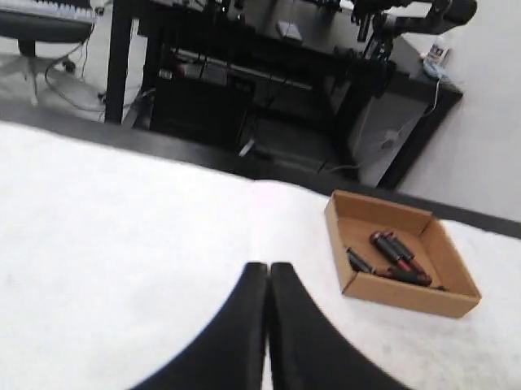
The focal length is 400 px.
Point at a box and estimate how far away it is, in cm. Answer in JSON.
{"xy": [355, 215], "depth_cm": 57.1}
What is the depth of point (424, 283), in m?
0.492
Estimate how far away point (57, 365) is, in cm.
31.3
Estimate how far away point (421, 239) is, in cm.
58.4
